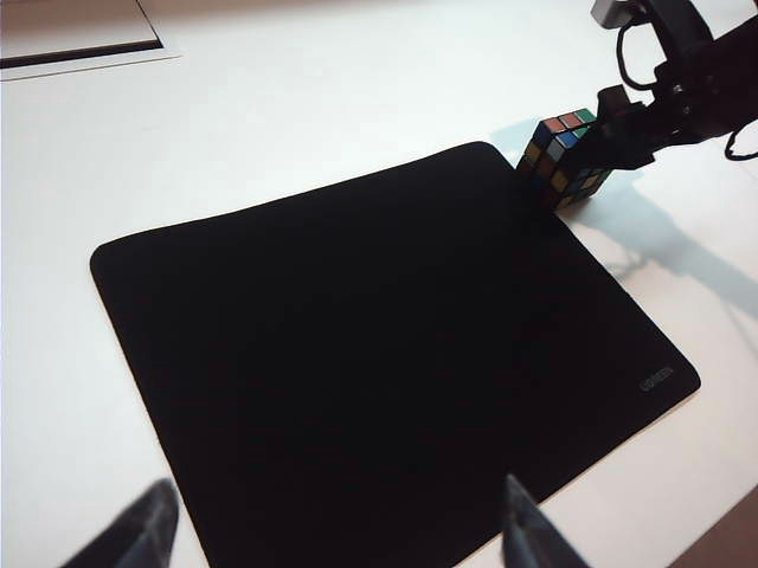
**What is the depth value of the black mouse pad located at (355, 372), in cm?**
about 36.0 cm

